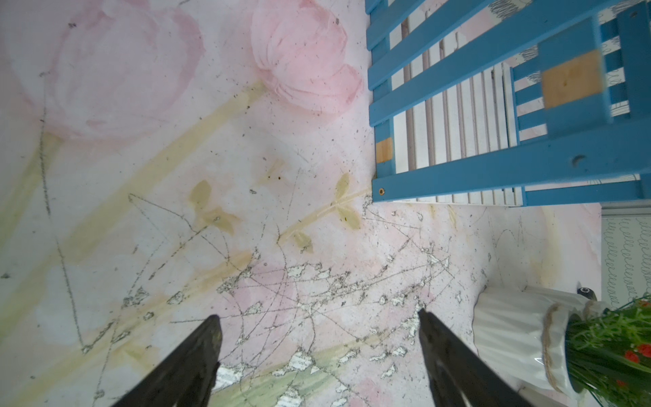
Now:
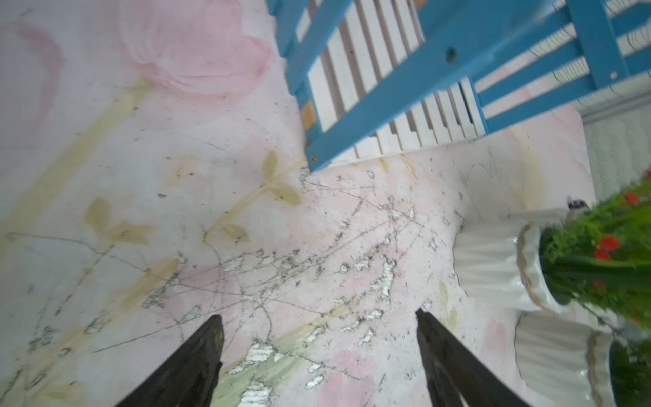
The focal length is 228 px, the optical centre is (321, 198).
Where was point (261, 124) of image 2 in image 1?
[342, 147]
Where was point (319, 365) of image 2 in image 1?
[346, 388]
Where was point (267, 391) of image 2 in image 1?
[299, 400]
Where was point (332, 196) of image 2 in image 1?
[385, 229]
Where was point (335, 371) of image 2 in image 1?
[357, 397]
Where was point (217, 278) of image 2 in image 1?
[281, 280]
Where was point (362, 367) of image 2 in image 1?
[380, 399]
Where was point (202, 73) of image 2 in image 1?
[306, 89]
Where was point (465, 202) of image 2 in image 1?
[491, 263]
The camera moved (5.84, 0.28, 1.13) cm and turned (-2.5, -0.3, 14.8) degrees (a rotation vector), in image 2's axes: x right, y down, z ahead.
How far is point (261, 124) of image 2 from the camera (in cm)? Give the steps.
Match in image 1: (342, 147)
Lens distortion: small
Without the rotation = (342, 147) rotated by (2.5, 0.3, -14.8) degrees = (328, 133)
Shift in x = 328 − 261 = 67 px
Pixels from centre = 328 − 321 = 7 px
Depth = (focal length × move right − pixels from centre × move ahead) ÷ shift = (228 × 5.84 − 7 × 1.13) ÷ 67 = (1331.52 − 7.91) ÷ 67 = 1323.61 ÷ 67 = 19.8 cm
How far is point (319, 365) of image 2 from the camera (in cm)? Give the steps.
Match in image 1: (346, 388)
Lens distortion: small, but non-square pixels can throw off triangulation
Depth by eye ≈ 18.3 cm
